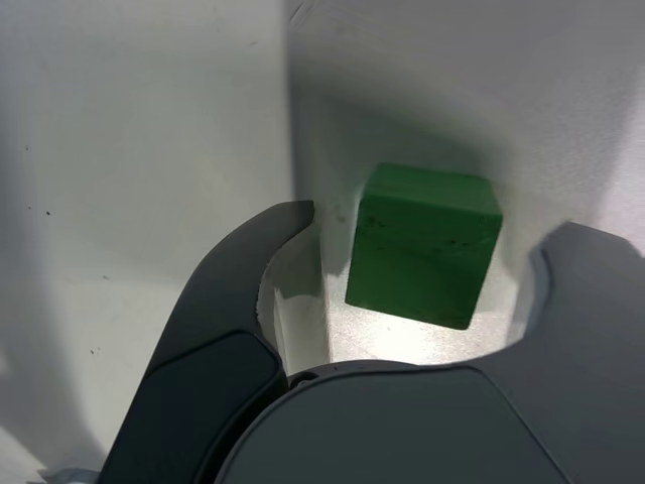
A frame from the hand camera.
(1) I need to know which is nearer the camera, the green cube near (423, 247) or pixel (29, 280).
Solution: the green cube near (423, 247)
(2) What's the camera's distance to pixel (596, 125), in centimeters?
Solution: 12.4 cm
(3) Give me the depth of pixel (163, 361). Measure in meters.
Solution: 0.071 m
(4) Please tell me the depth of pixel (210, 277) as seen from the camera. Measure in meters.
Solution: 0.089 m
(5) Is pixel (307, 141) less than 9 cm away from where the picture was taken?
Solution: no
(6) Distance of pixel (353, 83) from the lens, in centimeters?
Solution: 13.8 cm
